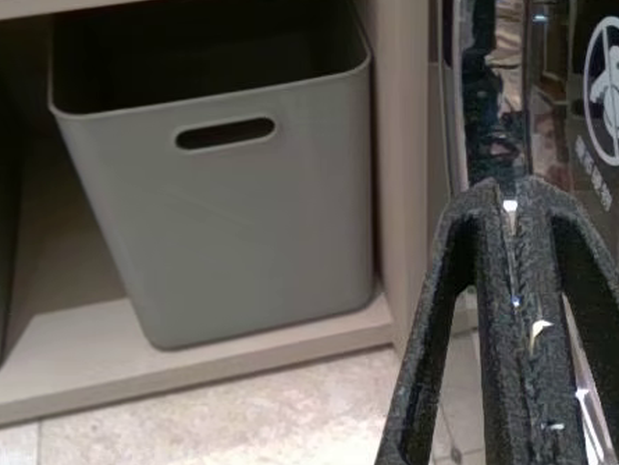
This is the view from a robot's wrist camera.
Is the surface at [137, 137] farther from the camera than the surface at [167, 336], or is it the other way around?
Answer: The surface at [167, 336].
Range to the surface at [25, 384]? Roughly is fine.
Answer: 916 mm.
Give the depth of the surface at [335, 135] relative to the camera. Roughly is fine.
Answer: 763 mm.
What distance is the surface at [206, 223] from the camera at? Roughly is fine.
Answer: 807 mm.
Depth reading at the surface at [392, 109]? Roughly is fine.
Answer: 714 mm.
